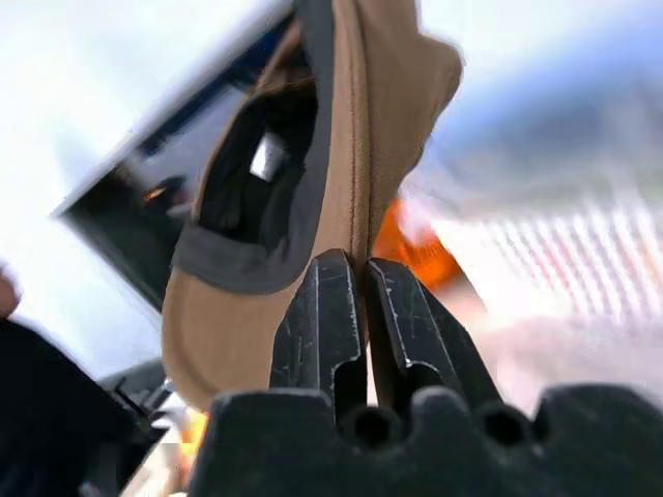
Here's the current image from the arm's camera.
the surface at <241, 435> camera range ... 5 centimetres
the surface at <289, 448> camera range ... 5 centimetres
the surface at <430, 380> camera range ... 6 centimetres
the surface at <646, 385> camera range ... 28 centimetres
